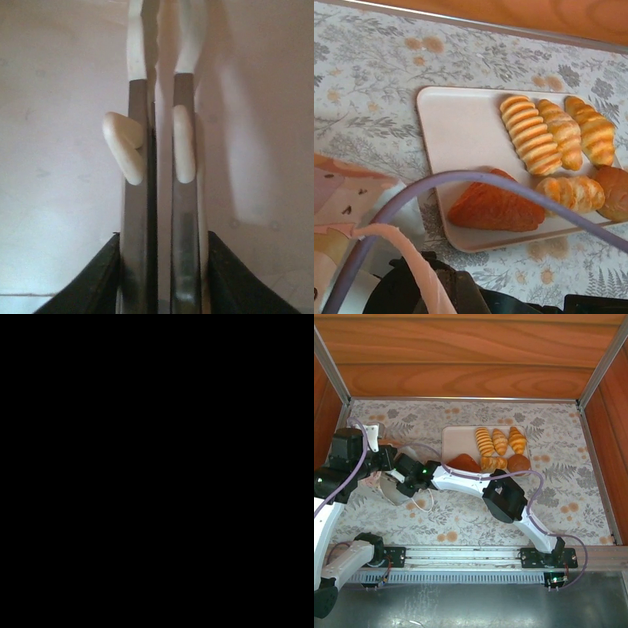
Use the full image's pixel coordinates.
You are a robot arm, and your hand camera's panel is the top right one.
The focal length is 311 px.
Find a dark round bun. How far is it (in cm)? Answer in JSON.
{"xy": [621, 193], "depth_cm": 49.8}
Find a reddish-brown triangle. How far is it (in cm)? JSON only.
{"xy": [496, 211], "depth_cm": 41.2}
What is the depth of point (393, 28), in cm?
54.0
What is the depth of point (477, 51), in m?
0.59
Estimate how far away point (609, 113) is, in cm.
65.5
